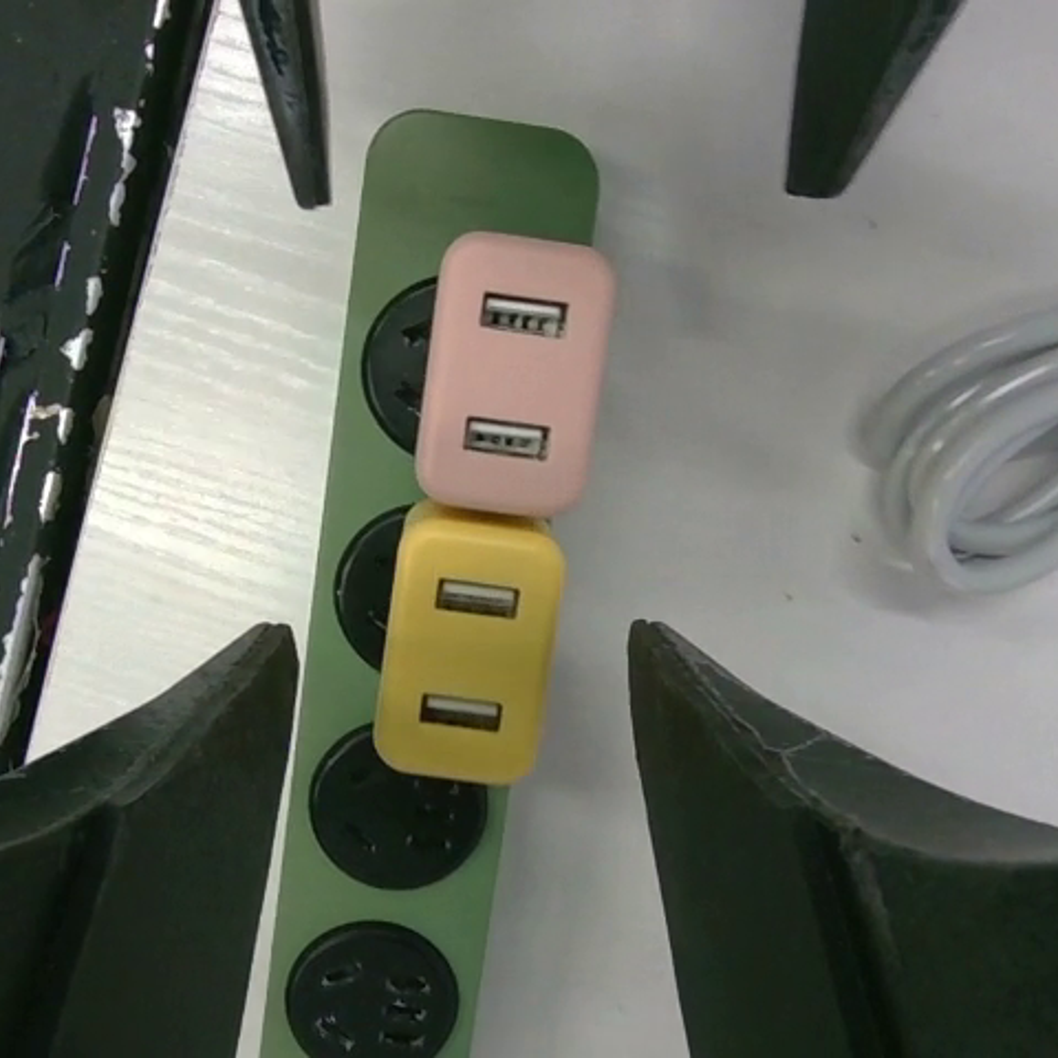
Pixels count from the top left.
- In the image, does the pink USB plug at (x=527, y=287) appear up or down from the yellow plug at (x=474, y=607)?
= up
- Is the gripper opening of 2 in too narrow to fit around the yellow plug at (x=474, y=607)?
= no
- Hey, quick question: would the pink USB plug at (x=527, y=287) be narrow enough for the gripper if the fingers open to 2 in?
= yes
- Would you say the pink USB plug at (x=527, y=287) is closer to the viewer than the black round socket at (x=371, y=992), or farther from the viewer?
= closer
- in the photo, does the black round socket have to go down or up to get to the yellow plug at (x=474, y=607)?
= up
